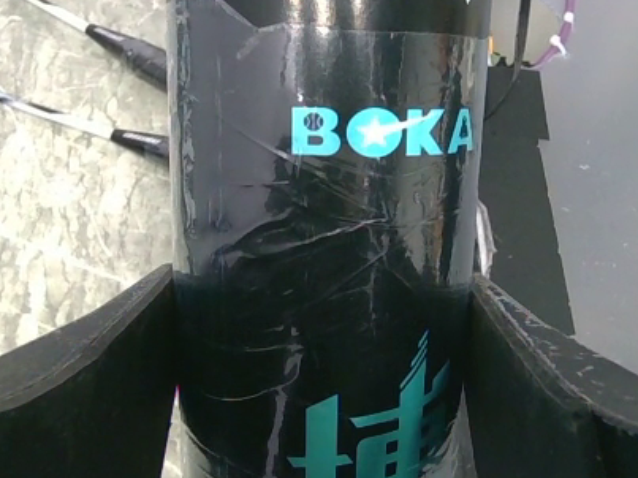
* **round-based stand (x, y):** can't see any round-based stand
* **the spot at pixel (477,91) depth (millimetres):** 110
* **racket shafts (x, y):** (10,100)
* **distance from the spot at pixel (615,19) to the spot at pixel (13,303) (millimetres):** 497
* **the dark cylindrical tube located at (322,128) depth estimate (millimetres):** 98
